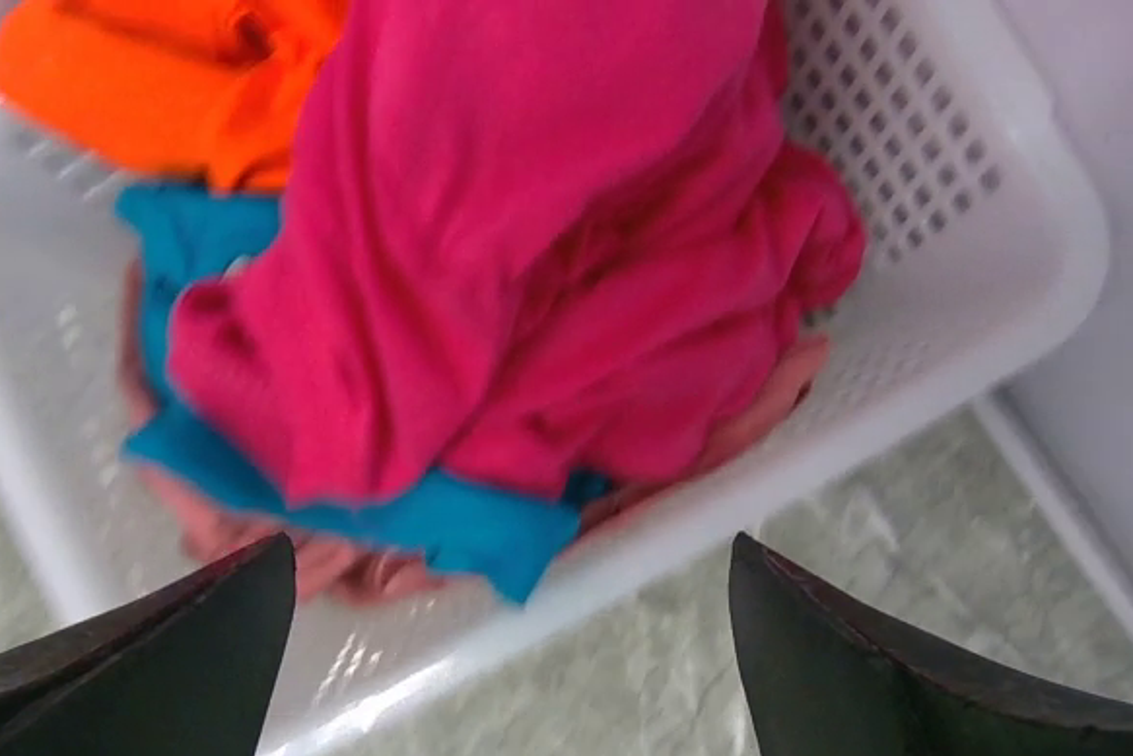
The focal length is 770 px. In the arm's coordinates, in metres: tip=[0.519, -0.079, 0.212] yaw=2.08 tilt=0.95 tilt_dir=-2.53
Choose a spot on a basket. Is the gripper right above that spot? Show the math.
Basket: pixel (922, 98)
Going straight down, the gripper lands at: (555, 544)
Error right in the image ≈ 0.118 m
Error up in the image ≈ 0.145 m
Image right, in the arm's axes = (cos(yaw), sin(yaw)) = (cos(2.08), sin(2.08)) = (-0.487, 0.873)
Image up, in the arm's axes = (-sin(yaw), cos(yaw)) = (-0.873, -0.487)
Move = error right * image right + error up * image up = 0.118 * (-0.487, 0.873) + 0.145 * (-0.873, -0.487) = (-0.184, 0.032) m
Goal = tip + move = (0.519, -0.079) + (-0.184, 0.032) = (0.335, -0.047) m
Length of the move = sqrt((-0.184)^2 + 0.032^2) = 0.187 m
Lined up (within 0.02 m)? 0.187 >= 0.02, so no
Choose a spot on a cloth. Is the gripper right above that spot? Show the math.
Cloth: pixel (482, 319)
Going straight down, the gripper lands at: (555, 544)
Error right in the image ≈ -0.013 m
Error up in the image ≈ 0.057 m
Image right, in the arm's axes = (cos(yaw), sin(yaw)) = (cos(2.08), sin(2.08)) = (-0.487, 0.873)
Image up, in the arm's axes = (-sin(yaw), cos(yaw)) = (-0.873, -0.487)
Move = error right * image right + error up * image up = -0.013 * (-0.487, 0.873) + 0.057 * (-0.873, -0.487) = (-0.043, -0.039) m
Goal = tip + move = (0.519, -0.079) + (-0.043, -0.039) = (0.476, -0.118) m
Length of the move = sqrt((-0.043)^2 + (-0.039)^2) = 0.058 m
Lined up (within 0.02 m)? 0.058 >= 0.02, so no
